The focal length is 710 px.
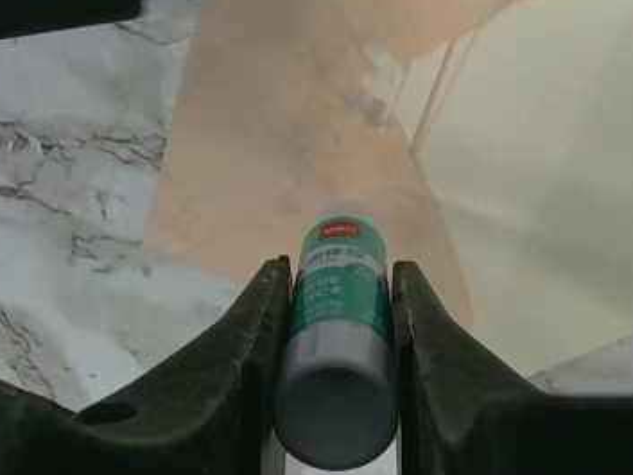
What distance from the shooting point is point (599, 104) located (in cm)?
18.6

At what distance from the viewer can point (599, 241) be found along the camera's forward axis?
20.1 centimetres

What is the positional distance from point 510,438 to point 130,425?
0.140ft

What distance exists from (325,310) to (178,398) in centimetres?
3.9

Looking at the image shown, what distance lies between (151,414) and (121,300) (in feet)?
0.603

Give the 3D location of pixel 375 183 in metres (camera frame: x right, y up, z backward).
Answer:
(0.018, 0.016, -0.210)

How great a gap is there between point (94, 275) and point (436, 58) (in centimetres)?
14.0

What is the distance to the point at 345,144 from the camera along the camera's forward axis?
0.681 ft

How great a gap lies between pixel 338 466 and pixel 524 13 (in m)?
0.129

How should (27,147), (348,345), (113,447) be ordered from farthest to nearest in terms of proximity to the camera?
(27,147)
(348,345)
(113,447)

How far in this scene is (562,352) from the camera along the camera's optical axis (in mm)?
218

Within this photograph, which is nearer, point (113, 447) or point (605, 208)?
point (113, 447)

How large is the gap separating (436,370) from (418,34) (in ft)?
0.408

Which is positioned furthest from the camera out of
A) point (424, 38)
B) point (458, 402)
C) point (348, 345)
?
point (424, 38)

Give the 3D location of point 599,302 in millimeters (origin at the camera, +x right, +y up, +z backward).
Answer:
(86, -20, -208)

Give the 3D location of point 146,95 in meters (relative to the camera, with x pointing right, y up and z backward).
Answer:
(-0.052, 0.044, -0.219)

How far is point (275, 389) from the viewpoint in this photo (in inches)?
4.32

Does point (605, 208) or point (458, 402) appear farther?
point (605, 208)

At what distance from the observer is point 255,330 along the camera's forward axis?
4.19 inches

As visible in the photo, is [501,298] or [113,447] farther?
[501,298]

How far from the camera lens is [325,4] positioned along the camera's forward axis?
193 mm

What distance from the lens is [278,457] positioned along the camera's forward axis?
0.120 meters

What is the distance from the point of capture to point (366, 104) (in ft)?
0.660
